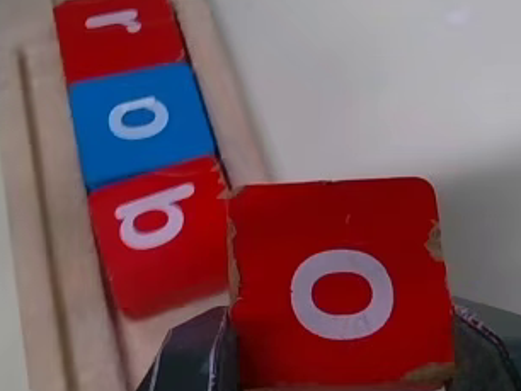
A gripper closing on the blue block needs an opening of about 3 cm.
